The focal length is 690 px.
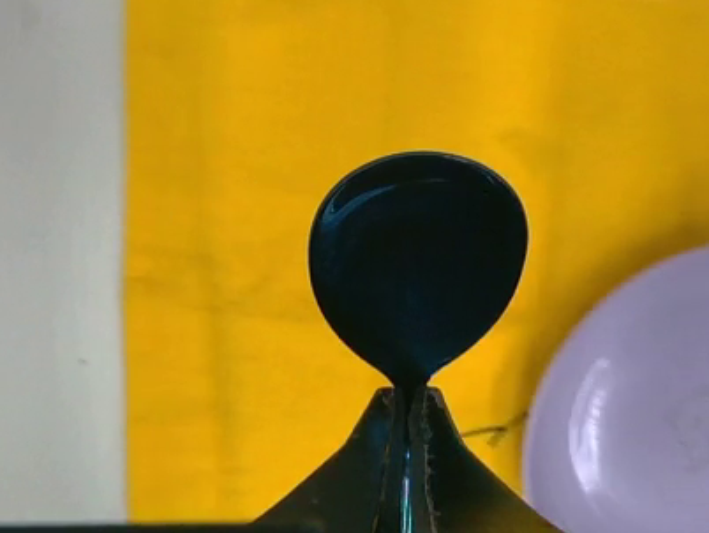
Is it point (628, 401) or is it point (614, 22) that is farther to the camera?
point (628, 401)

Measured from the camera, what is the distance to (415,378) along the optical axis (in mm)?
135

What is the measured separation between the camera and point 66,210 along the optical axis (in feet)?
1.002

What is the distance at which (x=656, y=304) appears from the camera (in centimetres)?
31.1

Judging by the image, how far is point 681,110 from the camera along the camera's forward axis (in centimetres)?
30.2

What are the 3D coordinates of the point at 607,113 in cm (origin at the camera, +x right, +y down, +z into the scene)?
(11.2, -6.8, 30.2)

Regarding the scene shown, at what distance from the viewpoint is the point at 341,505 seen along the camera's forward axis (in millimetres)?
82

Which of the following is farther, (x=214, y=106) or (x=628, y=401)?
(x=628, y=401)

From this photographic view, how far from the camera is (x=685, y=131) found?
11.98 inches

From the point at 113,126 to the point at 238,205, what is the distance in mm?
60

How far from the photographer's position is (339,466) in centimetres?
9.7

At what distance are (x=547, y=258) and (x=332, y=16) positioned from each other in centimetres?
14.1

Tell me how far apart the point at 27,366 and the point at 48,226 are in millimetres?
65

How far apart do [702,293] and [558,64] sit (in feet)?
0.413

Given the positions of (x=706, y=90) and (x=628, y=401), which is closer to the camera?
(x=706, y=90)

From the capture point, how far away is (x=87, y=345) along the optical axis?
318 millimetres

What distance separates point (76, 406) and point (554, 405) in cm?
22.2

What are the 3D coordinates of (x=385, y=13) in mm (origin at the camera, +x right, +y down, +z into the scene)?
(13, -104, 292)

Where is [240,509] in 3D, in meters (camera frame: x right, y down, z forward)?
(-0.056, 0.119, 0.336)

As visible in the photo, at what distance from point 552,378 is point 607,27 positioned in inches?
6.10

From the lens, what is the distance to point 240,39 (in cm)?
29.3
